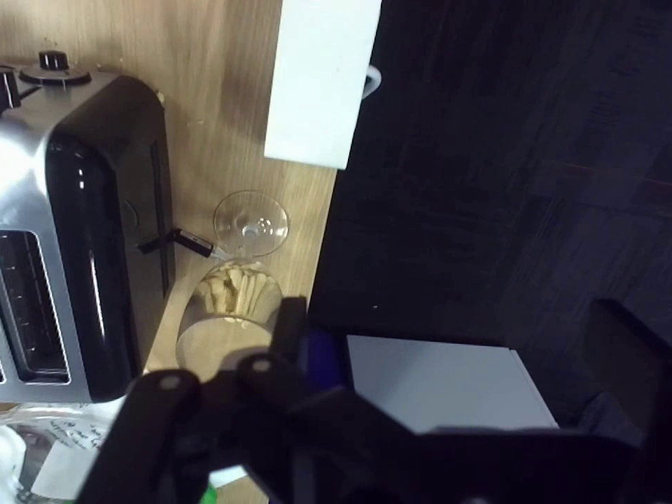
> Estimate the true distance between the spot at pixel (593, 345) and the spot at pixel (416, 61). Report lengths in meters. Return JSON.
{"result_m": 1.23}
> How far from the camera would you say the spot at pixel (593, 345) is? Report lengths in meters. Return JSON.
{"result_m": 0.15}
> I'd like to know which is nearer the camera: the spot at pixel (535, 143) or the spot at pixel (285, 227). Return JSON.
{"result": "spot at pixel (285, 227)"}
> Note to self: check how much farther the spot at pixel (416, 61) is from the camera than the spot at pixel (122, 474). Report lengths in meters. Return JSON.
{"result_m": 1.18}
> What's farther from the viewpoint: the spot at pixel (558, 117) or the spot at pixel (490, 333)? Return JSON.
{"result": "spot at pixel (490, 333)"}
